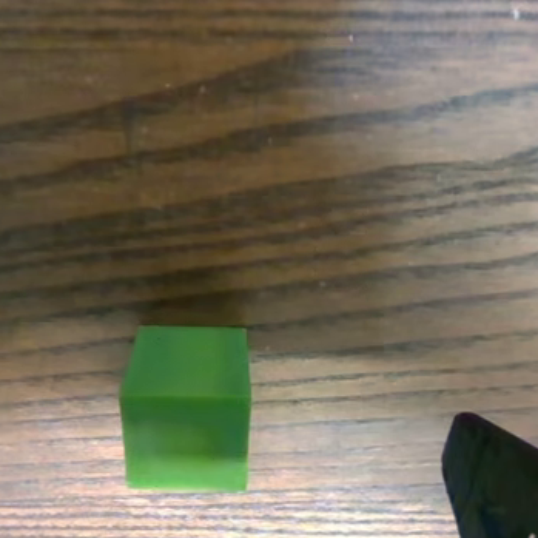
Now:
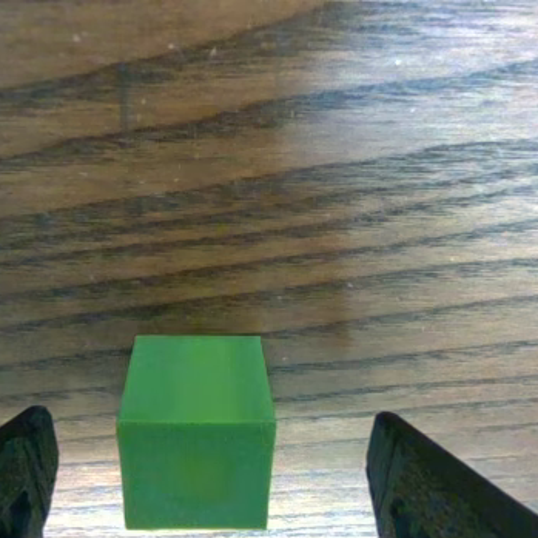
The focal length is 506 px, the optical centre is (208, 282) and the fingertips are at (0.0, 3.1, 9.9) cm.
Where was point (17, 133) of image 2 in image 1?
[42, 156]
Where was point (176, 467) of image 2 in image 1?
[168, 434]
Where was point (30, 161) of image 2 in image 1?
[52, 179]
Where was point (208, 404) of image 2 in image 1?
[197, 384]
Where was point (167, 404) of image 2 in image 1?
[161, 381]
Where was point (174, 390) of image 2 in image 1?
[169, 372]
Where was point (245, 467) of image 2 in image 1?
[226, 438]
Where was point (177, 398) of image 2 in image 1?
[170, 376]
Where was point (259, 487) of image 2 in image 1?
[237, 453]
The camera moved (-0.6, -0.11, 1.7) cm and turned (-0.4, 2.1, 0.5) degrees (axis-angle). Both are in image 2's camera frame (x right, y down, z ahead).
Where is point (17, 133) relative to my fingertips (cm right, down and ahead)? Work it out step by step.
Match in image 1: (42, 156)
Lens distortion: small
Without the rotation = (42, 156) rotated by (0.4, -2.1, -0.5) degrees = (20, 152)
Disparity in y = 152 - 133 = 19 px
Pixels from centre = 152 - 282 = -130 px
Depth = (focal length * move down - pixels from centre * move ahead) / disparity = (506 * (-0.11) - (-130) * 1.7) / 19 = (-55.66 - (-221)) / 19 = 165.34 / 19 = 8.7 cm
Right of the camera = (x - centre x) * depth / focal length = (17 - 208) * 8.7 / 506 = -3.3 cm
Down from the camera = (y - centre y) * depth / focal length = (133 - 282) * 8.7 / 506 = -2.6 cm
From the fingertips = (right, down, depth) - fingertips = (-3.3, -2.6, 8.7) - (0.0, 3.1, 9.9) = (-3.3, -5.7, -1.2) cm
Between the fingers? no
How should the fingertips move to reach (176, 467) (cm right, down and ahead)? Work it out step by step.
Match in image 1: (168, 434)
Lens distortion: small
Without the rotation = (168, 434) rotated by (0.4, -2.1, -0.5) degrees = (151, 431)
Disparity in y = 431 - 467 = -36 px
Pixels from centre = 431 - 282 = 149 px
Depth = (focal length * move down - pixels from centre * move ahead) / disparity = (506 * (-0.11) - 149 * 1.7) / (-36) = (-55.66 - 253.3) / (-36) = -308.96 / (-36) = 8.6 cm
Right of the camera = (x - centre x) * depth / focal length = (176 - 208) * 8.6 / 506 = -0.5 cm
Down from the camera = (y - centre y) * depth / focal length = (467 - 282) * 8.6 / 506 = 3.1 cm
From the fingertips = (right, down, depth) - fingertips = (-0.5, 3.1, 8.6) - (0.0, 3.1, 9.9) = (-0.5, 0.0, -1.3) cm
Between the fingers? yes
